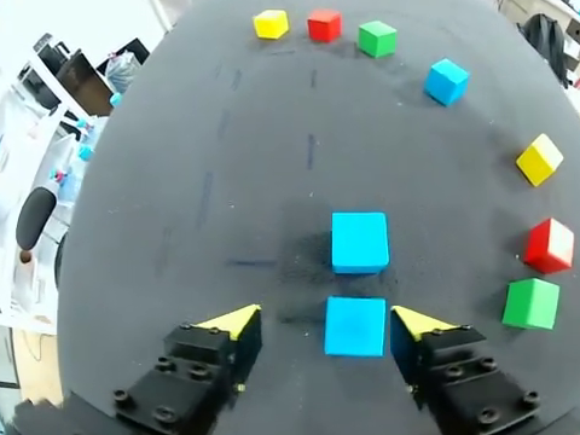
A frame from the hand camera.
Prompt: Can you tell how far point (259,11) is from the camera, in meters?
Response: From the viewpoint of this photo, point (259,11) is 0.319 m away.

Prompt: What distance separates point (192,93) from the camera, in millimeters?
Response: Point (192,93) lies at roughly 253 mm from the camera.

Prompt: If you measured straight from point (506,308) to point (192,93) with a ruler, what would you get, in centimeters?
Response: Between point (506,308) and point (192,93), the distance is 35.8 cm.

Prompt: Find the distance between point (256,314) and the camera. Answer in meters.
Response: In this image, the depth of point (256,314) is roughly 0.105 m.

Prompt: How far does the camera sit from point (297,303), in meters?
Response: The z-distance from the camera to point (297,303) is 0.155 m.

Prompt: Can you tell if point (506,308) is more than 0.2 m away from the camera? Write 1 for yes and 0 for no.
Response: 0

